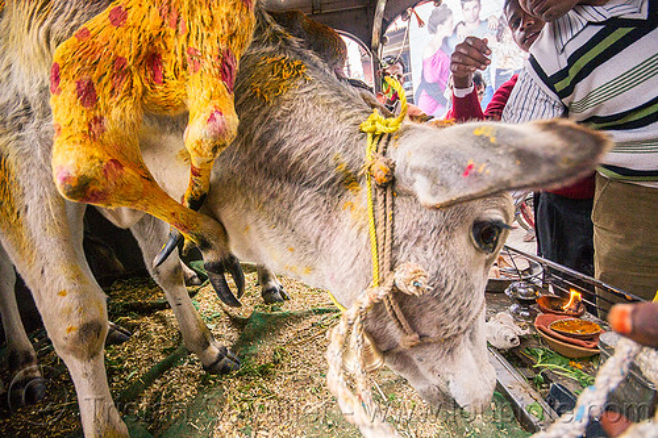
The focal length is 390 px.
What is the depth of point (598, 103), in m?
0.972
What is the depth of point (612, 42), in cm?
92.2
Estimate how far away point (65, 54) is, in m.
0.634
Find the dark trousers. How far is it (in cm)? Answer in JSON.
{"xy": [566, 237], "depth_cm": 145.2}
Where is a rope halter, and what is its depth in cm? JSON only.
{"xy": [379, 291], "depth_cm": 64.7}
